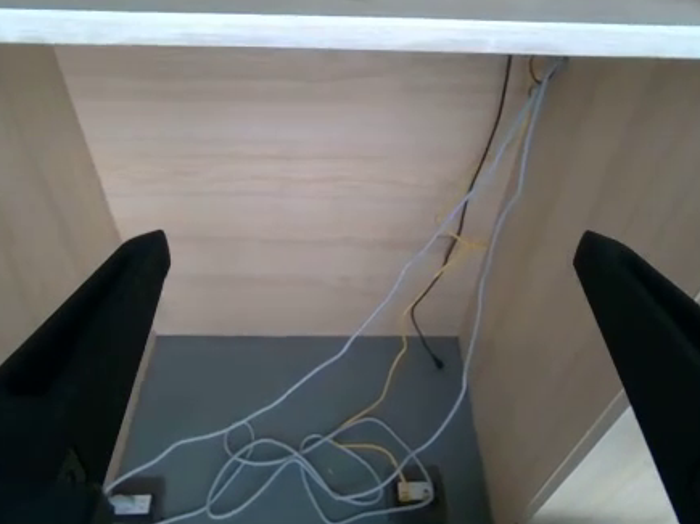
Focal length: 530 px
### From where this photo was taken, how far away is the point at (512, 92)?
89.5 cm.

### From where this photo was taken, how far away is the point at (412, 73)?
87.9 cm.

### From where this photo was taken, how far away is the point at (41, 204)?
80.2 cm.

